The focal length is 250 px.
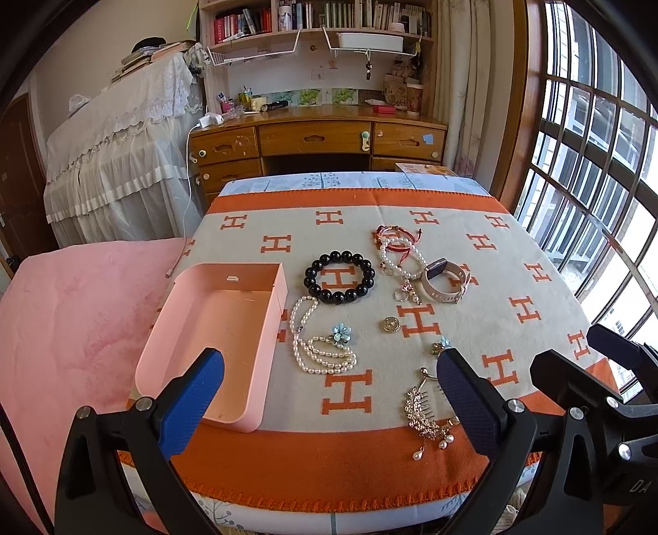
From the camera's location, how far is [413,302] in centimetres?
29.7

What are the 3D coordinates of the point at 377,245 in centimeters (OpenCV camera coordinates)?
(7.5, -5.0, 37.3)

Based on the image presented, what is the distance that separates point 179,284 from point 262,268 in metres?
0.11

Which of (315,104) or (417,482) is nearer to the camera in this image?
(417,482)

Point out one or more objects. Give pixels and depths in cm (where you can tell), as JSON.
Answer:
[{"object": "counter", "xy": [515, 264], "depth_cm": 34.1}, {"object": "black bead bracelet", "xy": [339, 277]}, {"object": "pink box", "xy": [222, 329], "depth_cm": 27.4}, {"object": "pearl necklace", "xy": [317, 346]}]

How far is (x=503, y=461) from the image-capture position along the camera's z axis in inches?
1.57

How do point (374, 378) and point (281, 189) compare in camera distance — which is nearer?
point (374, 378)

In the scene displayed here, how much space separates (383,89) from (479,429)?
164.0 centimetres

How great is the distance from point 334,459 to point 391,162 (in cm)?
111.6

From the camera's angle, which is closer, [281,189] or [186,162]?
[281,189]

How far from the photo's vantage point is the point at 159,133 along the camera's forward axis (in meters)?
0.87

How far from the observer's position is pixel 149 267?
549 millimetres

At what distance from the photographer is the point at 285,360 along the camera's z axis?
24.8 centimetres

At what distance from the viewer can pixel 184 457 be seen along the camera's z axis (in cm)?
16.9

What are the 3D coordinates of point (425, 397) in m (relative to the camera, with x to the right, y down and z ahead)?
(0.094, 0.114, 0.212)

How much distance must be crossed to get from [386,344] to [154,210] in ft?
4.46

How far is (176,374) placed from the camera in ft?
0.75

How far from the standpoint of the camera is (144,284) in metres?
0.51
